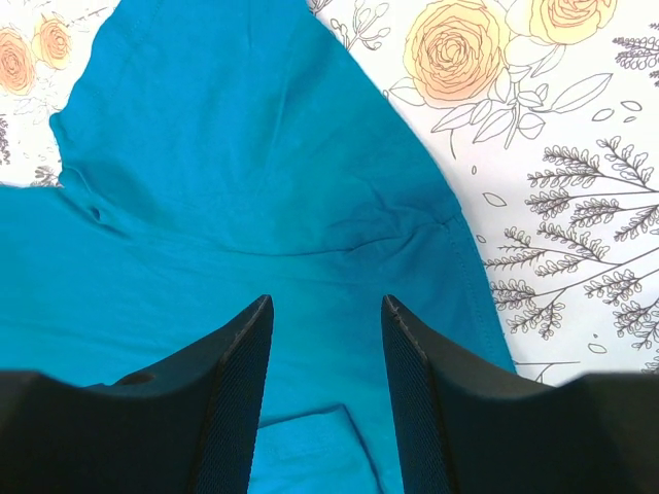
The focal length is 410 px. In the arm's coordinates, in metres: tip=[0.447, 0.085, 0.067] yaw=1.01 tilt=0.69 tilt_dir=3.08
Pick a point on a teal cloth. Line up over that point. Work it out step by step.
Teal cloth: at (239, 165)
Where the gripper would land: (367, 263)
Offset right in the picture ≈ -0.067 m
Offset up in the picture ≈ 0.045 m
Picture right, in the arm's axes = (cos(yaw), sin(yaw)) = (cos(1.01), sin(1.01)) = (0.532, 0.847)
Picture up, in the arm's axes = (-sin(yaw), cos(yaw)) = (-0.847, 0.532)
Move = offset right · picture right + offset up · picture up = -0.067 · (0.532, 0.847) + 0.045 · (-0.847, 0.532) = (-0.074, -0.033) m
Goal = tip + move = (0.447, 0.085) + (-0.074, -0.033) = (0.373, 0.052) m
Length of the move = √((-0.074)² + (-0.033)²) = 0.081 m
Lined up before the move (within 0.02 m)? 0.081 ≥ 0.02, so no
